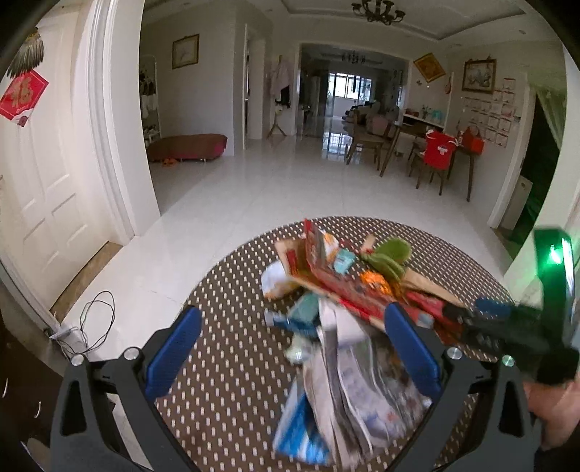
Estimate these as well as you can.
Would you say the spot at (479, 223) sits under 4 feet away from the camera?
Answer: no
What's the 3D distance the spot at (198, 111) to the spot at (454, 163) in feet? No need to be exact.
Answer: about 14 feet
For my depth test, please say which of the spot at (149, 137) and the spot at (338, 101) is the farther object.
Answer: the spot at (338, 101)
Let me know the depth of the spot at (198, 111). [feet] No need to be exact.
Answer: about 9 feet
How far from the spot at (338, 101) is the spot at (479, 223) in feet? No need to be exact.
Answer: about 13 feet
What's the distance from my viewpoint to the spot at (454, 163) in feet? No need to be exact.
Answer: about 10 feet
How far back from the lens is the spot at (240, 96) in feet? No need to be exact.
Answer: about 9 feet
